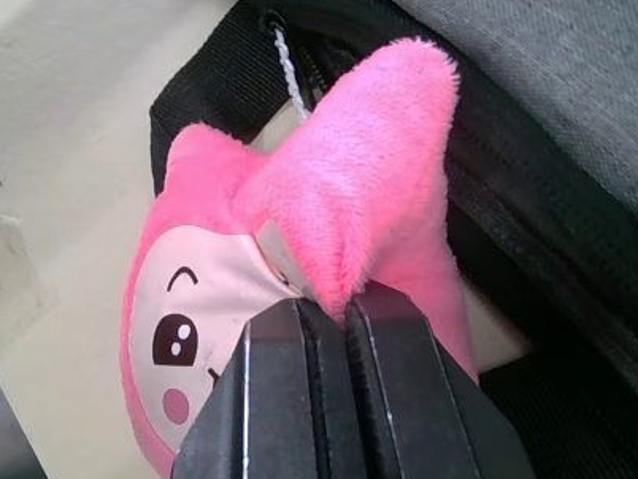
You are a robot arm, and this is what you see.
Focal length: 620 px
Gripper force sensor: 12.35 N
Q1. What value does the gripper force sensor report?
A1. 12.35 N

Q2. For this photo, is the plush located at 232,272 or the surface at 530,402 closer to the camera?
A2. The plush located at 232,272 is nearer the lens.

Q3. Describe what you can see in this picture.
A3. A dark gripper pinches a pink plush toy with a cartoon face, which lies on a pale surface beside a black and grey fabric item with straps.

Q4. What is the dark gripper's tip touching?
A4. A pink plush toy

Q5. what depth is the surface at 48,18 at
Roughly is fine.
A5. Maybe 22 cm.

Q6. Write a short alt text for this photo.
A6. A robot gripper holding a pink plush toy with a smiling cartoon face.

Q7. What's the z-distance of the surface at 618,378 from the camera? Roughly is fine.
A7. It's roughly 12 cm from the lens.

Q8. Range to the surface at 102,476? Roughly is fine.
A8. Estimated at 17 cm.

